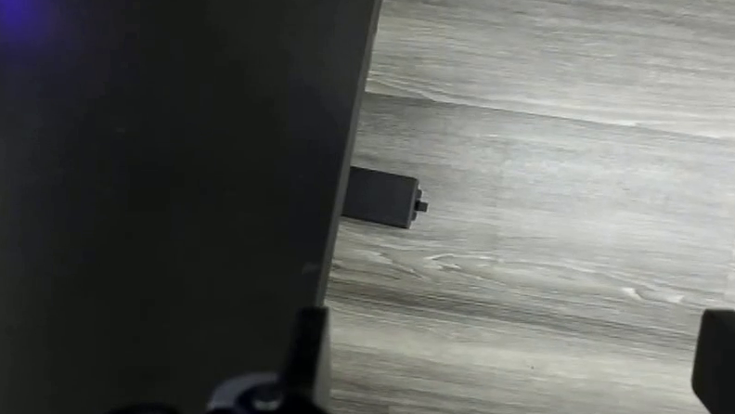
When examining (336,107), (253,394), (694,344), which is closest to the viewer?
(253,394)

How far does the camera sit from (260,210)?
268 millimetres

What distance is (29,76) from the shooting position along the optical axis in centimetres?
27.2

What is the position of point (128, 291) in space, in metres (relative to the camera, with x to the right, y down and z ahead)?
(-0.095, 0.034, 0.271)

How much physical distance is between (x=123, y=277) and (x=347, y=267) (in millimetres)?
775

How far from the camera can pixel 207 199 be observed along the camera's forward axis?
0.882 feet

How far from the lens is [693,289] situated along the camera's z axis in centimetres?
101.0

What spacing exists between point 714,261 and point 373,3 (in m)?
0.921

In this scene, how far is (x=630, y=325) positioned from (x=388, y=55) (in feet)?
1.805

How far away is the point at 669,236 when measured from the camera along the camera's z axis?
101.5cm

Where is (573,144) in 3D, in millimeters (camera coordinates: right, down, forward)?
(311, -94, 1029)

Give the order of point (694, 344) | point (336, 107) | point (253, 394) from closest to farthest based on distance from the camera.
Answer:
point (253, 394) < point (336, 107) < point (694, 344)

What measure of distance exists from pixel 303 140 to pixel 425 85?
80.4cm

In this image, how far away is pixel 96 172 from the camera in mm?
271

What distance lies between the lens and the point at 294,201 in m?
0.267

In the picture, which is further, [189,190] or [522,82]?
[522,82]

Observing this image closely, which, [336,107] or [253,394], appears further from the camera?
[336,107]

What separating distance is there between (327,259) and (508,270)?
2.611 ft

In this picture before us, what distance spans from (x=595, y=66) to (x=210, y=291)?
2.942ft

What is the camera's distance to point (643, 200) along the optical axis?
102.0cm

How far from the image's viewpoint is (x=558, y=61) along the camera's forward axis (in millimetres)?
1035

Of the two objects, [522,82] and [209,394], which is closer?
[209,394]

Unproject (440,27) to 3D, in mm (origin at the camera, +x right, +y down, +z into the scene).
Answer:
(110, -269, 1047)
